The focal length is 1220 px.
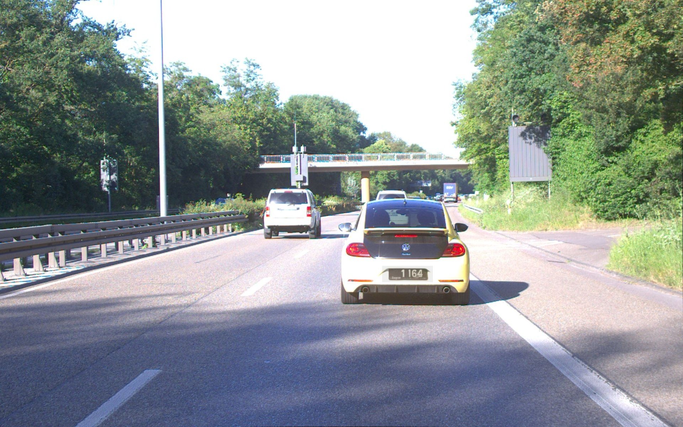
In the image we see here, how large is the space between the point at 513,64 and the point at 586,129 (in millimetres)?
7351

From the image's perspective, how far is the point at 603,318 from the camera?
15.6 m

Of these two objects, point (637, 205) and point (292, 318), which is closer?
point (292, 318)

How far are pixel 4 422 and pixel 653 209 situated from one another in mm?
37685

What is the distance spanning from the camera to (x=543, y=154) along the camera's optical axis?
6099cm

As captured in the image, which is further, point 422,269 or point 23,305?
point 23,305

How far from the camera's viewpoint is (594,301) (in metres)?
18.3

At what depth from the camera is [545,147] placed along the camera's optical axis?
6096 cm

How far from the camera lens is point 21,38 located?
73846 mm

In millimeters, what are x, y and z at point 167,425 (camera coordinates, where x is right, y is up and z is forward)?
(-1172, -1458, 8296)

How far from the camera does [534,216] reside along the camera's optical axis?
49.1 m

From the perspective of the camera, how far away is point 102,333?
13708 mm

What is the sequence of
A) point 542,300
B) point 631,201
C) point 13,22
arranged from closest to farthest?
point 542,300, point 631,201, point 13,22

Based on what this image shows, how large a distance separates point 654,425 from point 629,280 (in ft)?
49.8

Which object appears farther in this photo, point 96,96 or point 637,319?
point 96,96

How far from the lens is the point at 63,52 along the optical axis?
2902 inches

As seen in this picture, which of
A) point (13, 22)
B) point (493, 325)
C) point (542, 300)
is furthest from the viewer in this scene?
point (13, 22)

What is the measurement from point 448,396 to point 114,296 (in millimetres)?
10165

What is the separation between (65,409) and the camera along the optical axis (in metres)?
8.83

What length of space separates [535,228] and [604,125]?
5.66 m

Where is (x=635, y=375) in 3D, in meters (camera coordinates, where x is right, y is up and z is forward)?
(2.60, -1.45, 10.68)

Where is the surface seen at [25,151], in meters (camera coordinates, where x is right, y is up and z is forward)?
(-19.28, 3.54, 74.83)

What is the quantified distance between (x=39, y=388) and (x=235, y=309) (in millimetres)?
7028
